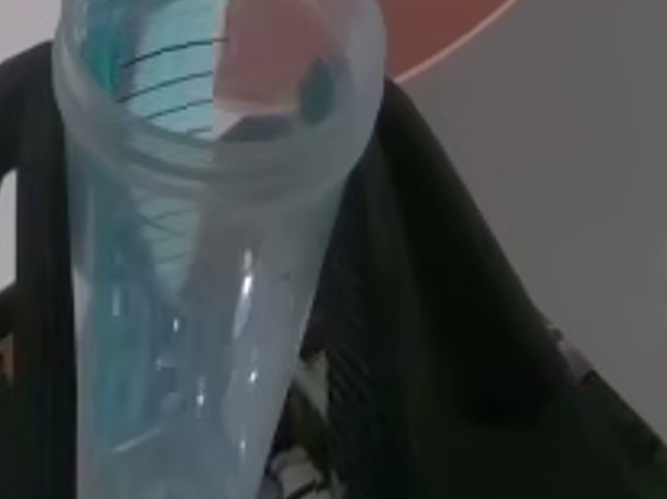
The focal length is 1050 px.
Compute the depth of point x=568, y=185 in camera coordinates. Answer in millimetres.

Maybe 579 millimetres.

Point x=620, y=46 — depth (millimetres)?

Point x=620, y=46 sits about 494 millimetres away.

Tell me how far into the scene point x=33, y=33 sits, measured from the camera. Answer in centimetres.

Approximately 28.9 centimetres.

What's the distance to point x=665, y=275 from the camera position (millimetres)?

568 millimetres from the camera.

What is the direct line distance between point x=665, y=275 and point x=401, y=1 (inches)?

Just about 12.8 inches.

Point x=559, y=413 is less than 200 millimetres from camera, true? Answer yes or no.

yes

